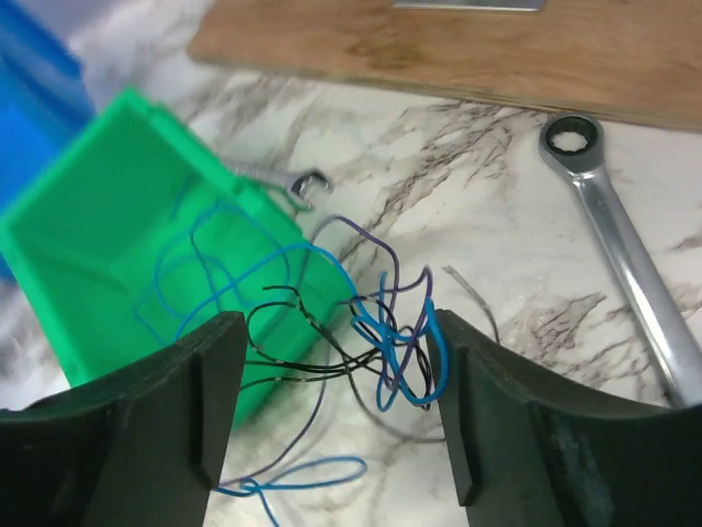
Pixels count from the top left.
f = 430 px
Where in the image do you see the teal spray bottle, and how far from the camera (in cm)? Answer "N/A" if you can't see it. N/A
Is the spot at (167, 53) set back farther from the camera than the spot at (445, 512)? yes
Does the photo show a silver ratchet wrench? yes
Is there a green bin in this image? yes
I'm checking: the spot at (399, 49) further than 20 centimeters from the camera? yes
